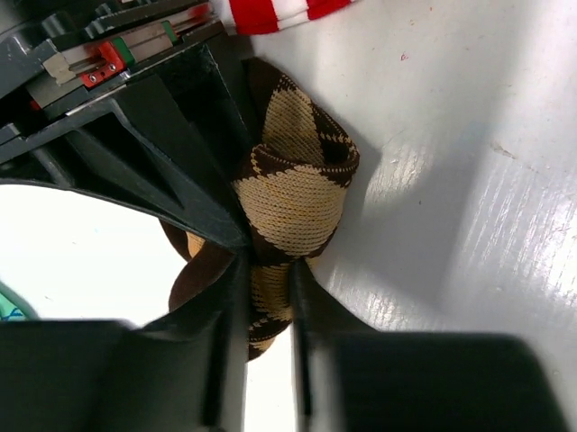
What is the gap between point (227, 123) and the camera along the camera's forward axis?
0.483ft

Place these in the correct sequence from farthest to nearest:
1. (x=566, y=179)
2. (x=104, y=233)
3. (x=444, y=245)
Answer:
(x=104, y=233) > (x=444, y=245) > (x=566, y=179)

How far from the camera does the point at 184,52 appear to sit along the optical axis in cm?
12.5

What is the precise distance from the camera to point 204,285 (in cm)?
15.0

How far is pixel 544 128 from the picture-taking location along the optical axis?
0.378 ft

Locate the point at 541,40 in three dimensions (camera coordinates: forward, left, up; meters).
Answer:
(0.112, -0.081, 0.057)

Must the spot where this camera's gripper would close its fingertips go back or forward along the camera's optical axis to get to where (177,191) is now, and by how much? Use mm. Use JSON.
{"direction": "back", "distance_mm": 18}

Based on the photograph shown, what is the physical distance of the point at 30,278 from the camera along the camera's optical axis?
335 mm

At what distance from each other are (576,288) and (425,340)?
12.1 cm

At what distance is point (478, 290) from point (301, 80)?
0.372 feet

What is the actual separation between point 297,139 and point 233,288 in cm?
7.5

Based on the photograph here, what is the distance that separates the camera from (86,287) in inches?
11.21

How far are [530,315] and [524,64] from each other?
8.8 centimetres

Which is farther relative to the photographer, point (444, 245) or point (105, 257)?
point (105, 257)

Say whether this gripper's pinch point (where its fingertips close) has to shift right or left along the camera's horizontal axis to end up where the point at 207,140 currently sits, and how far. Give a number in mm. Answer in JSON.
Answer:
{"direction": "left", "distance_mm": 27}

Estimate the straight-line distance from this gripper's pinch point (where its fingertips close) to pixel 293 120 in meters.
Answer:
0.060

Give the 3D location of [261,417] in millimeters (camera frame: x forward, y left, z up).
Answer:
(208, 16, -118)

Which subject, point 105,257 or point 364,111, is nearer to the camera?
point 364,111

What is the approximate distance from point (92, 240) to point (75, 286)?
5.7 cm

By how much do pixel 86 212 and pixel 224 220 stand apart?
0.598ft

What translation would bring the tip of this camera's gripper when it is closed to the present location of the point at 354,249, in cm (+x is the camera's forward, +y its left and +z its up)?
(0.8, -3.6, 0.4)

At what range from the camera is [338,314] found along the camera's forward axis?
84mm

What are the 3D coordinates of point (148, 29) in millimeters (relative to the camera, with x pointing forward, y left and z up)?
(112, 45, 61)

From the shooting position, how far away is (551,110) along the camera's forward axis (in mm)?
113

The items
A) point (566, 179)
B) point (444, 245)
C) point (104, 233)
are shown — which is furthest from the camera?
point (104, 233)

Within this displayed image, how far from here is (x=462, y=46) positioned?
123 millimetres

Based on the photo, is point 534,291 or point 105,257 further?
point 105,257
